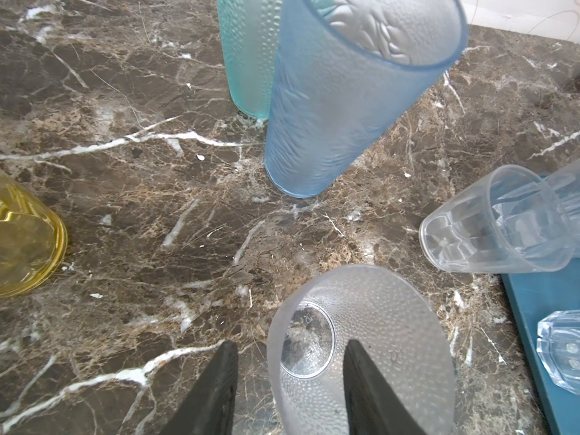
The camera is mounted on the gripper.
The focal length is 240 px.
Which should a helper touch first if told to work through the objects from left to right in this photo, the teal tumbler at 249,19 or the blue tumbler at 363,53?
The teal tumbler

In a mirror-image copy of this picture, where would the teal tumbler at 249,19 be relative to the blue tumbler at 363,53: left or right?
Right

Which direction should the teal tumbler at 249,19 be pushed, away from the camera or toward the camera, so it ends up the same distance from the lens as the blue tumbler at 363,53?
Toward the camera

